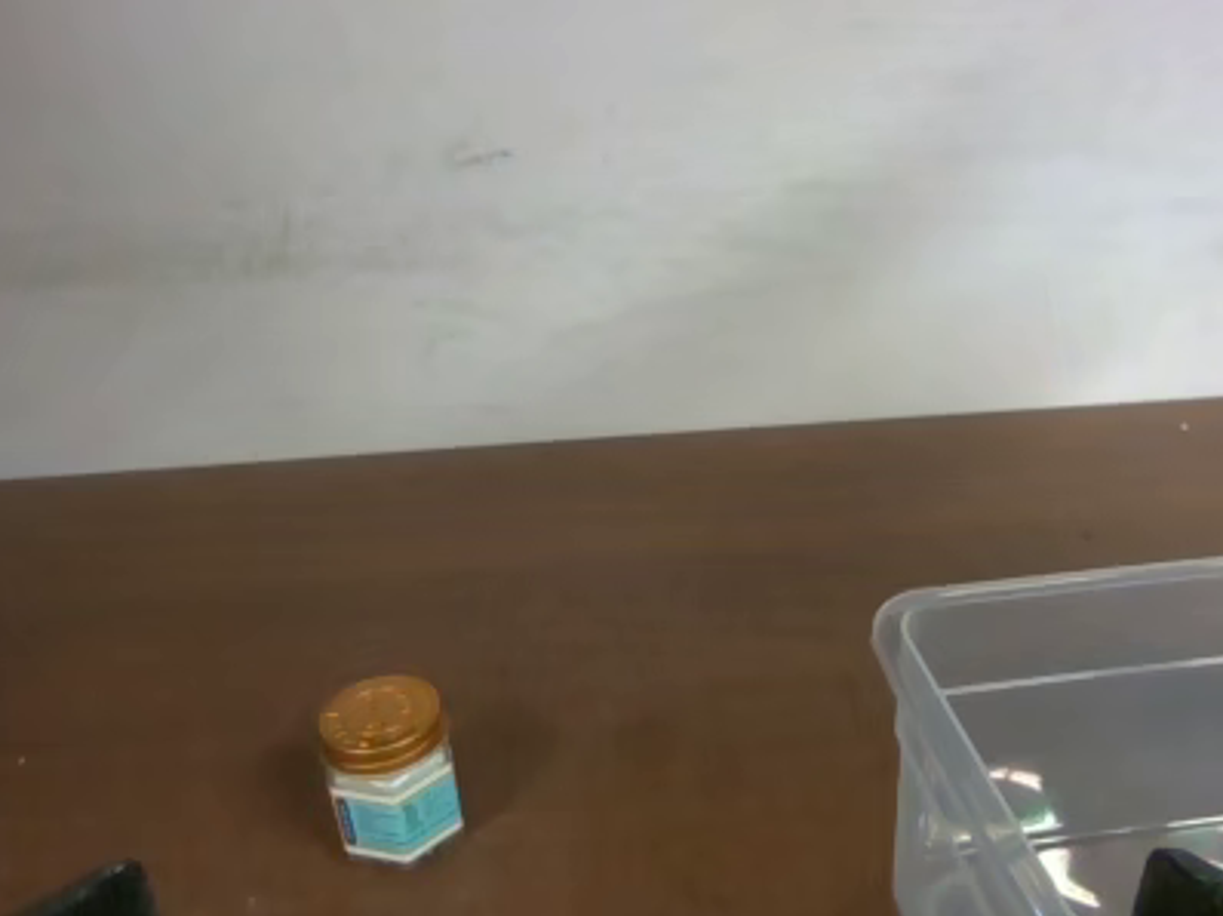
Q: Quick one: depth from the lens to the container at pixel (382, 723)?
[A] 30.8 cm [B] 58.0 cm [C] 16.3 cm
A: [A]
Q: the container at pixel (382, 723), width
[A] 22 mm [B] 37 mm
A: [B]
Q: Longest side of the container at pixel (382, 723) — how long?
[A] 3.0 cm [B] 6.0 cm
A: [B]
